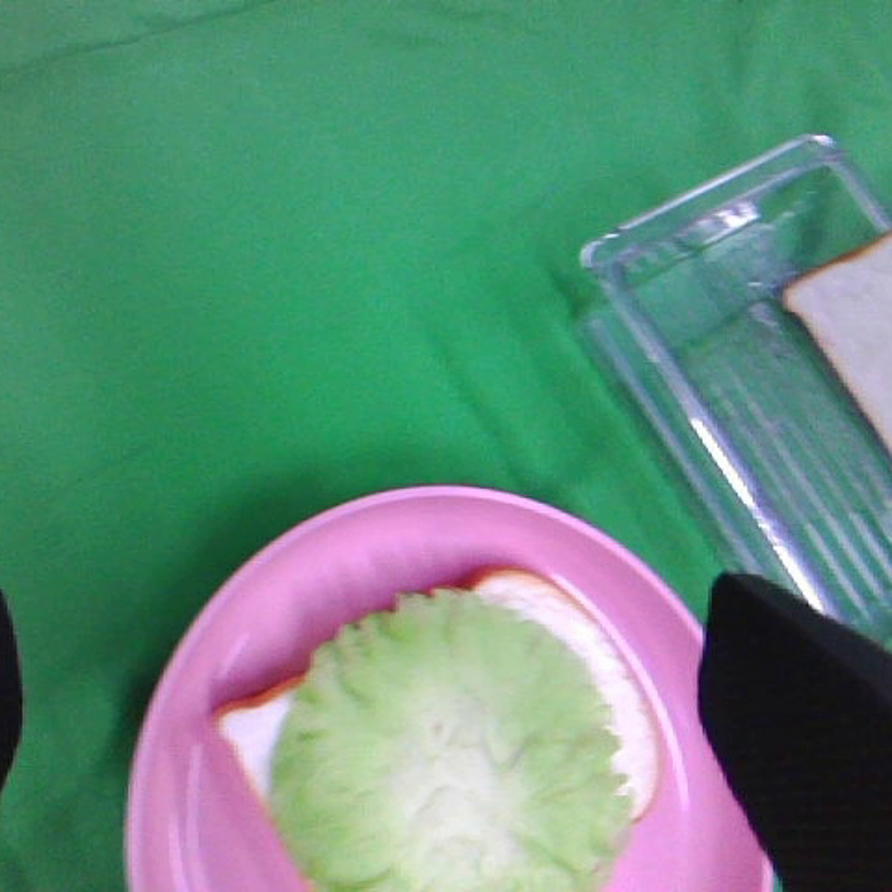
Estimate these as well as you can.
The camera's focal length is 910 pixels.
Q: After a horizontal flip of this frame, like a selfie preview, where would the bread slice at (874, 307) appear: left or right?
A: left
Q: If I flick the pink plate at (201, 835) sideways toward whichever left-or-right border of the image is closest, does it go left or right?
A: left
